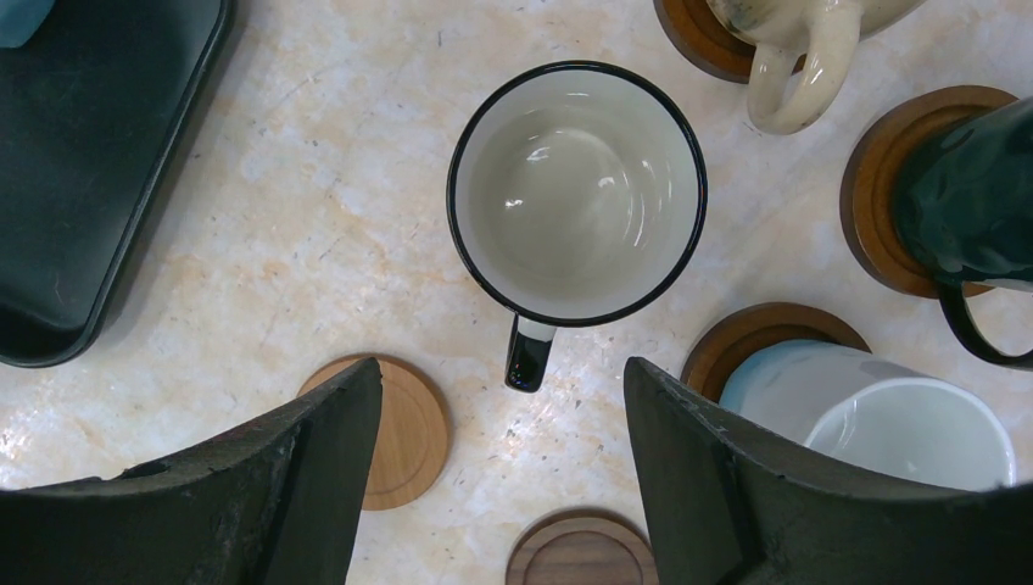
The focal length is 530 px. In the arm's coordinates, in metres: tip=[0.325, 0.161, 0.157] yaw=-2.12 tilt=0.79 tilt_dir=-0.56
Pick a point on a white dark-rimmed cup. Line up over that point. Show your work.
White dark-rimmed cup: at (579, 177)
Going straight down, the gripper lands at: (503, 313)
Offset right in the picture: about 0.038 m
Offset up in the picture: about 0.072 m
Picture right, in the arm's axes = (cos(yaw), sin(yaw)) = (cos(-2.12), sin(-2.12)) = (-0.522, -0.853)
Picture up, in the arm's axes = (-sin(yaw), cos(yaw)) = (0.853, -0.522)
Move = offset right * picture right + offset up * picture up = 0.038 * (-0.522, -0.853) + 0.072 * (0.853, -0.522) = (0.042, -0.070) m
New position = tip + move = (0.325, 0.161) + (0.042, -0.070) = (0.367, 0.091) m
Length of the move = sqrt(0.042^2 + (-0.070)^2) = 0.082 m
Lined up before the move (within 0.02 m)? 0.082 >= 0.02, so no
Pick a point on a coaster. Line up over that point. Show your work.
Coaster: at (414, 435)
Going straight down, the gripper lands at: (503, 313)
Offset right in the picture: about -0.049 m
Offset up in the picture: about -0.069 m
Picture right, in the arm's axes = (cos(yaw), sin(yaw)) = (cos(-2.12), sin(-2.12)) = (-0.522, -0.853)
Picture up, in the arm's axes = (-sin(yaw), cos(yaw)) = (0.853, -0.522)
Move = offset right * picture right + offset up * picture up = -0.049 * (-0.522, -0.853) + (-0.069) * (0.853, -0.522) = (-0.033, 0.078) m
New position = tip + move = (0.325, 0.161) + (-0.033, 0.078) = (0.292, 0.239) m
Length of the move = sqrt((-0.033)^2 + 0.078^2) = 0.085 m
Lined up before the move (within 0.02 m)? 0.085 >= 0.02, so no
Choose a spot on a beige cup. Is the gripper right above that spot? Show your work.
Beige cup: at (794, 27)
Going straight down, the gripper lands at: (503, 313)
Offset right in the picture: about 0.114 m
Offset up in the picture: about 0.121 m
Picture right, in the arm's axes = (cos(yaw), sin(yaw)) = (cos(-2.12), sin(-2.12)) = (-0.522, -0.853)
Picture up, in the arm's axes = (-sin(yaw), cos(yaw)) = (0.853, -0.522)
Move = offset right * picture right + offset up * picture up = 0.114 * (-0.522, -0.853) + 0.121 * (0.853, -0.522) = (0.044, -0.160) m
New position = tip + move = (0.325, 0.161) + (0.044, -0.160) = (0.369, 0.001) m
Length of the move = sqrt(0.044^2 + (-0.160)^2) = 0.166 m
Lined up (within 0.02 m)? 0.166 >= 0.02, so no
